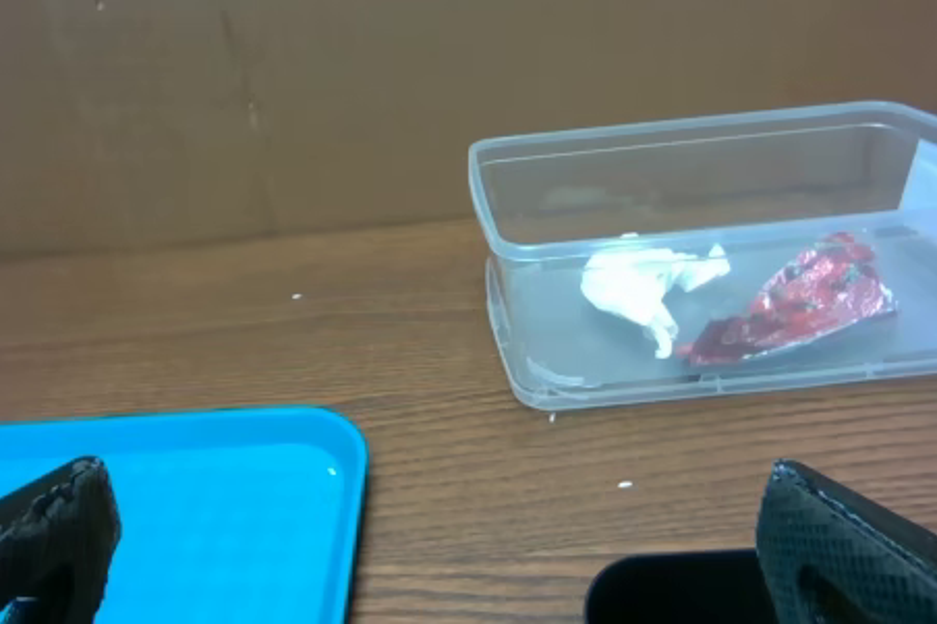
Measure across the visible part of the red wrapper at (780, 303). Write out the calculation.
Physical size: about 9.3 cm
Edge pixels: (704, 332), (875, 269)
Size in pixels = sqrt((875 - 704)^2 + (332 - 269)^2) = 182 px
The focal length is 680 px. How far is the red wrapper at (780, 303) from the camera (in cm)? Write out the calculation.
Depth = focal length * physical size / size in pixels = 680 * 9.3 / 182 = 34.7 cm
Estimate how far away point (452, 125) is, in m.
0.596
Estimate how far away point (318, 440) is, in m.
0.369
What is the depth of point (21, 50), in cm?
56.3
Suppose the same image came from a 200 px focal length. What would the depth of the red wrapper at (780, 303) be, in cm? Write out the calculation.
Depth = focal length * physical size / size in pixels = 200 * 9.3 / 182 = 10.2 cm
